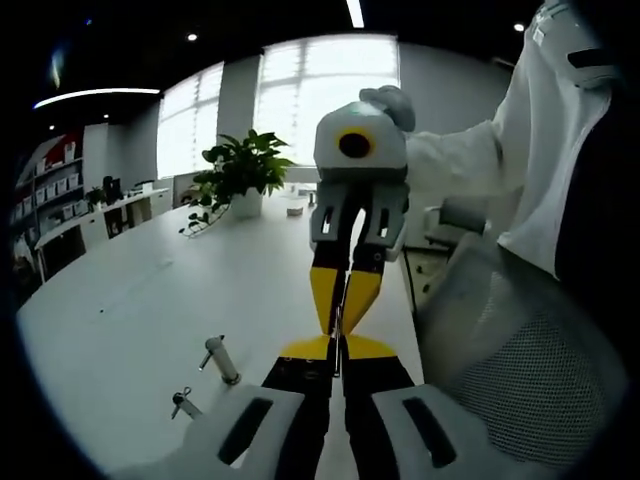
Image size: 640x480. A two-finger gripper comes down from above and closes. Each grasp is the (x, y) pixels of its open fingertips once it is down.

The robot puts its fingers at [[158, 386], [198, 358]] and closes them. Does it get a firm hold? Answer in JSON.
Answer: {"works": false, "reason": "misses"}

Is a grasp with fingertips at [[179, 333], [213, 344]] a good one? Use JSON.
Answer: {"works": false, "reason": "misses"}

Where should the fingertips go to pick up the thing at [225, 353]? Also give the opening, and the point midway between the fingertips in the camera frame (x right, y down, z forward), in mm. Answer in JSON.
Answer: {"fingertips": [[199, 352], [243, 375]], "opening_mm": 65, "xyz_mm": [-123, 130, 177]}

